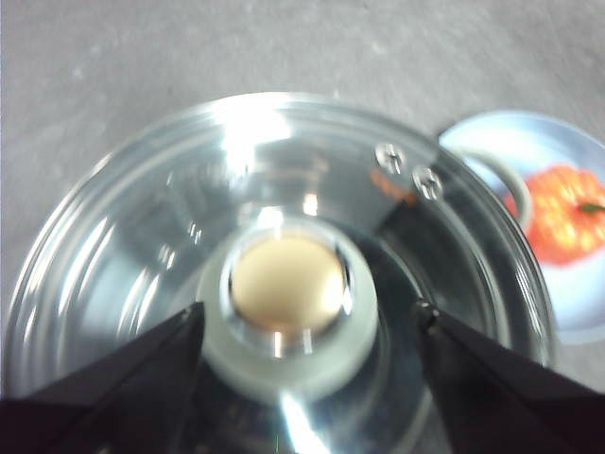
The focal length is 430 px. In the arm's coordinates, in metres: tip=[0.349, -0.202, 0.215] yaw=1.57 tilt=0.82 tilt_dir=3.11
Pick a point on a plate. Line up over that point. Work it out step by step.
Plate: at (530, 141)
Spot straight below the gripper: (308, 319)
Error right in the image ≈ 0.208 m
Error up in the image ≈ 0.210 m
Image right, in the arm's axes = (cos(yaw), sin(yaw)) = (cos(1.57), sin(1.57)) = (0.001, 1.000)
Image up, in the arm's axes = (-sin(yaw), cos(yaw)) = (-1.000, 0.001)
Move = error right × image right + error up × image up = 0.208 × (0.001, 1.000) + 0.210 × (-1.000, 0.001) = (-0.210, 0.208) m
Target = tip + move = (0.349, -0.202) + (-0.210, 0.208) = (0.139, 0.006) m
Distance to move = √((-0.210)² + 0.208²) = 0.296 m
Lined up to begin with (within 0.02 m)? 0.296 ≥ 0.02, so no
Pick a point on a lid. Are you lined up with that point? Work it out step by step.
Lid: at (290, 251)
Spot straight below the gripper: (308, 319)
Error right in the image ≈ -0.006 m
Error up in the image ≈ 0.023 m
Image right, in the arm's axes = (cos(yaw), sin(yaw)) = (cos(1.57), sin(1.57)) = (0.001, 1.000)
Image up, in the arm's axes = (-sin(yaw), cos(yaw)) = (-1.000, 0.001)
Move = error right × image right + error up × image up = -0.006 × (0.001, 1.000) + 0.023 × (-1.000, 0.001) = (-0.023, -0.006) m
Target = tip + move = (0.349, -0.202) + (-0.023, -0.006) = (0.326, -0.208) m
Distance to move = √((-0.023)² + (-0.006)²) = 0.024 m
Lined up (within 0.02 m)? 0.024 ≥ 0.02, so no
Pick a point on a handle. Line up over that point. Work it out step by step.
Handle: at (507, 174)
Spot straight below the gripper: (308, 319)
Error right in the image ≈ 0.116 m
Error up in the image ≈ 0.102 m
Image right, in the arm's axes = (cos(yaw), sin(yaw)) = (cos(1.57), sin(1.57)) = (0.001, 1.000)
Image up, in the arm's axes = (-sin(yaw), cos(yaw)) = (-1.000, 0.001)
Move = error right × image right + error up × image up = 0.116 × (0.001, 1.000) + 0.102 × (-1.000, 0.001) = (-0.102, 0.116) m
Target = tip + move = (0.349, -0.202) + (-0.102, 0.116) = (0.247, -0.086) m
Distance to move = √((-0.102)² + 0.116²) = 0.154 m
Lined up to begin with (within 0.02 m)? 0.154 ≥ 0.02, so no
